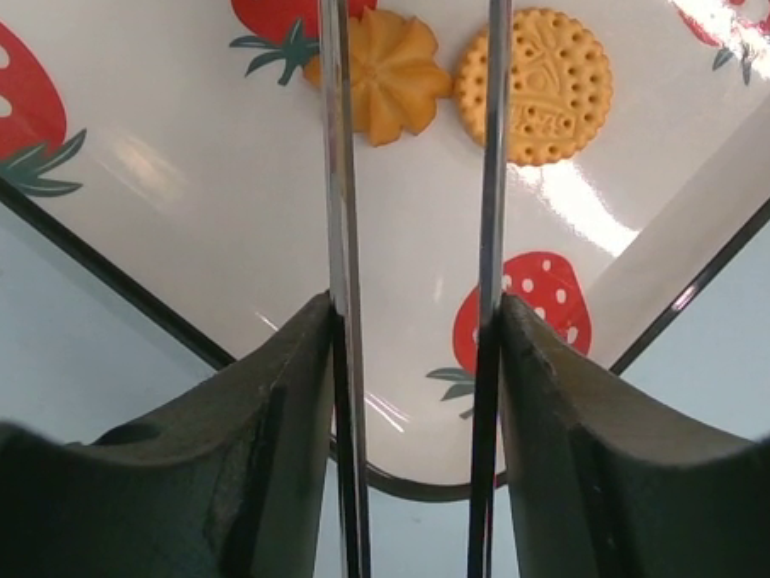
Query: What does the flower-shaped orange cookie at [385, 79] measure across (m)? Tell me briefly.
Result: About 0.030 m across.
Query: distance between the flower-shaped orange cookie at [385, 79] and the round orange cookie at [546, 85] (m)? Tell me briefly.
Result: Straight line: 0.049 m.
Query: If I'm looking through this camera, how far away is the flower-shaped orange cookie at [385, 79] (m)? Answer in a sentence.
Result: It's about 0.201 m away.
